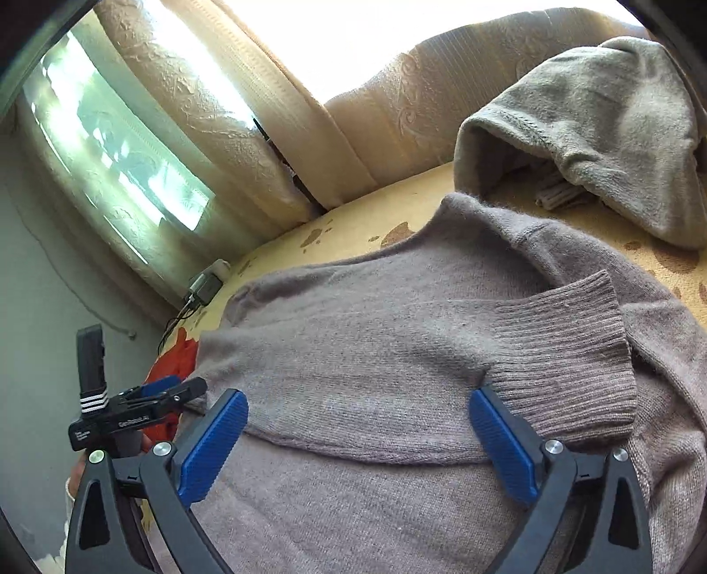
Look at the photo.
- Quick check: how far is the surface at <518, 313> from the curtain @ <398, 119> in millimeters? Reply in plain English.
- My estimate is 285 mm.
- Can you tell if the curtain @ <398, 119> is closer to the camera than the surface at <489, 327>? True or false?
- False
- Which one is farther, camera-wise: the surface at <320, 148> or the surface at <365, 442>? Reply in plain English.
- The surface at <320, 148> is the farther one.
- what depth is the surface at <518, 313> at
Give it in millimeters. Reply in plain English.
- Roughly 112 mm.
